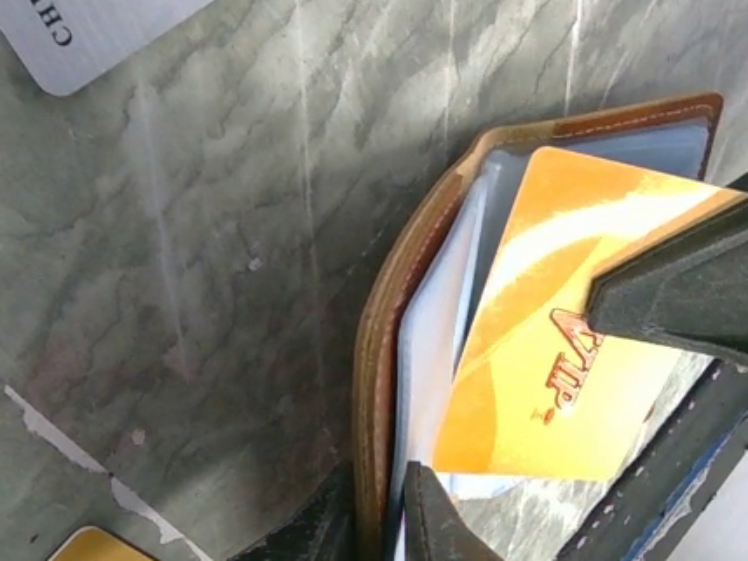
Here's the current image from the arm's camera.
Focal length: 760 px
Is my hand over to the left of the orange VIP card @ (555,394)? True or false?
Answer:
True.
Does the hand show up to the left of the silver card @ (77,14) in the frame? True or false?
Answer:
False.
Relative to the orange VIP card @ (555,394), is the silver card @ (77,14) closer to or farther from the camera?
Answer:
closer
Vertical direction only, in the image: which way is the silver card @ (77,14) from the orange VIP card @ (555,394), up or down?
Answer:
up
